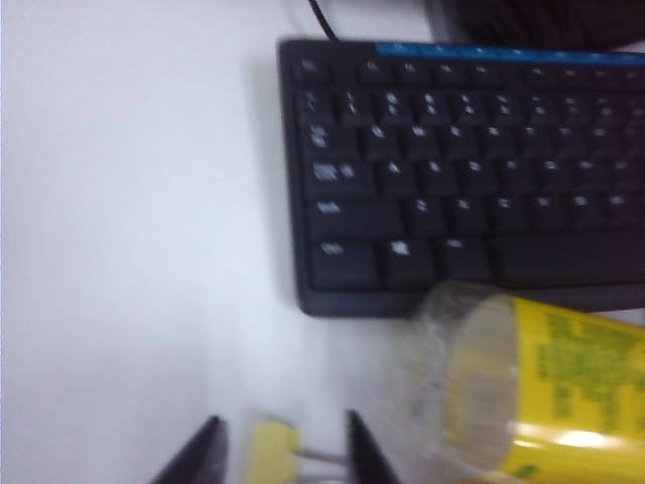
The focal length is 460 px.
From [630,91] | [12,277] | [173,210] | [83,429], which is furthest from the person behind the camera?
[630,91]

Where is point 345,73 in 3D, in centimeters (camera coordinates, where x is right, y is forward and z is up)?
(0.7, 21.5, 8.0)

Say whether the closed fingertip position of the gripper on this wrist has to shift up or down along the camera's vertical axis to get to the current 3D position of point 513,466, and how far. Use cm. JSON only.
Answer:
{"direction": "down", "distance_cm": 2.3}

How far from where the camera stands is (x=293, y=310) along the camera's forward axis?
0.190 m

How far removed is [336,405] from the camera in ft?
0.567

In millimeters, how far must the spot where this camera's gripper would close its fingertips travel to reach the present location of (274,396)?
79

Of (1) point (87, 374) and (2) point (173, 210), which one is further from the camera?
(2) point (173, 210)

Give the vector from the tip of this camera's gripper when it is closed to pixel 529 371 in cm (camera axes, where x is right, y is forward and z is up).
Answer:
(6.5, 3.4, 0.2)

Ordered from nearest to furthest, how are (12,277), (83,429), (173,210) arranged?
(83,429) → (12,277) → (173,210)

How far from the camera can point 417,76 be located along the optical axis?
0.220m

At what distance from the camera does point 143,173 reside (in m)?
0.213

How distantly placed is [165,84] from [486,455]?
8.96 inches

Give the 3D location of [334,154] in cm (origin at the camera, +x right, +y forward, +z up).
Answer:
(0.1, 19.8, 3.8)

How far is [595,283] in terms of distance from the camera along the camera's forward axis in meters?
0.196

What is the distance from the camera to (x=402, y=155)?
0.202 m

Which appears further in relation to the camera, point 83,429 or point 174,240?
point 174,240

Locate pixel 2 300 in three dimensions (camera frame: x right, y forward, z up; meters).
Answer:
(-0.124, 0.173, -0.022)

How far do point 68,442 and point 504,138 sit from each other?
0.696 feet

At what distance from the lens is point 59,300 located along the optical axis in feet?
0.580

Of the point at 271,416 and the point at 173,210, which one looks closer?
the point at 271,416

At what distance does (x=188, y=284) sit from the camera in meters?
0.188

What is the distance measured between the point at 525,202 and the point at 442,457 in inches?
4.58

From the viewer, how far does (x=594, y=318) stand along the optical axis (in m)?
0.148

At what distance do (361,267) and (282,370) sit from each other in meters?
0.050

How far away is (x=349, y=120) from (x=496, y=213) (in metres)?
0.076

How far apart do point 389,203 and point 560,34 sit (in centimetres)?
16.5

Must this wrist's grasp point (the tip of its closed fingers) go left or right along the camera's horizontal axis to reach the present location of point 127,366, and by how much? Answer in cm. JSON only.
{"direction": "left", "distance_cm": 6.5}
